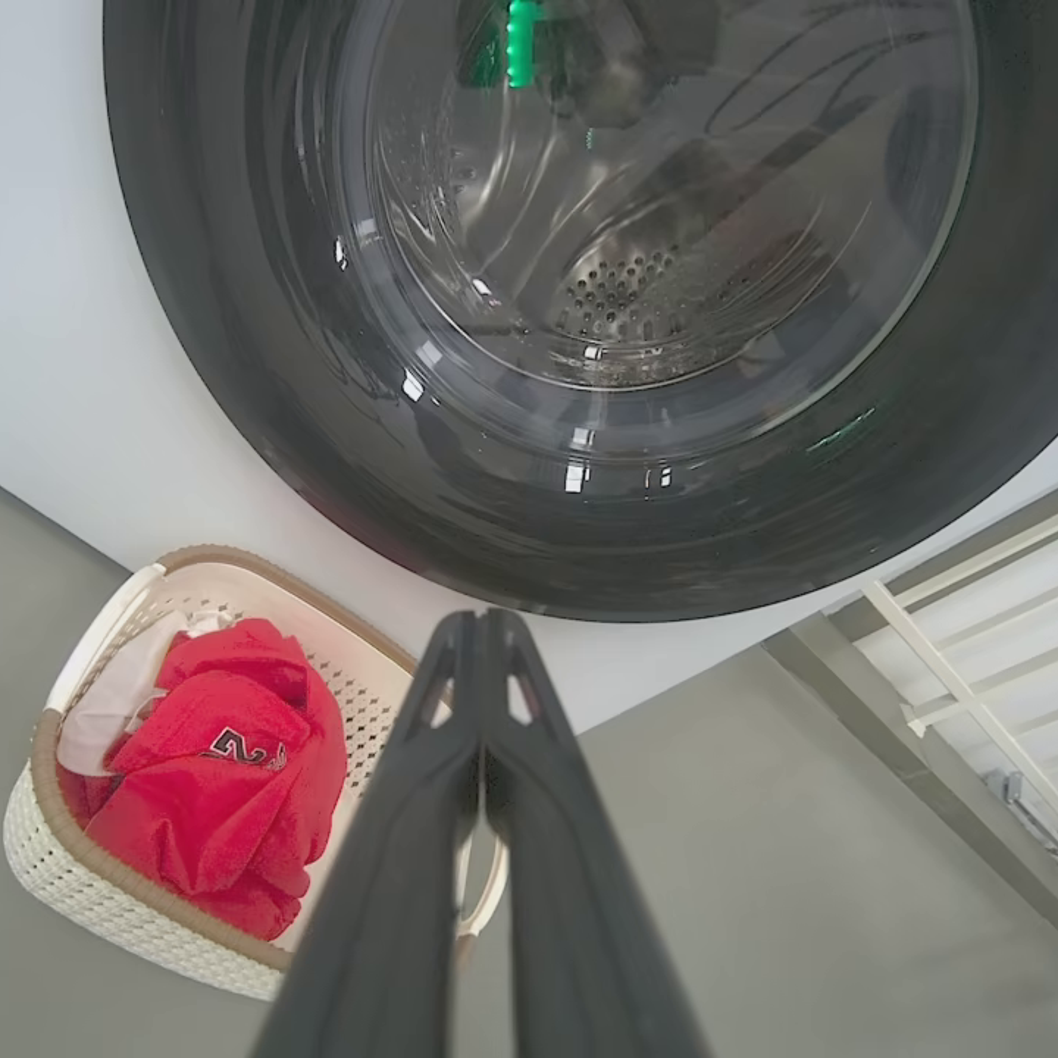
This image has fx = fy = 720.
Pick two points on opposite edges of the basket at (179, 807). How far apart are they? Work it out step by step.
True size: about 23.3 cm
Endpoints: (121, 947), (279, 571)
Size in the image = sqrt((279 - 121)^2 + (947 - 571)^2) = 408 px
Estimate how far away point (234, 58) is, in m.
0.311
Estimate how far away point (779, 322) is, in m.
0.386
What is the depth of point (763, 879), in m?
0.991
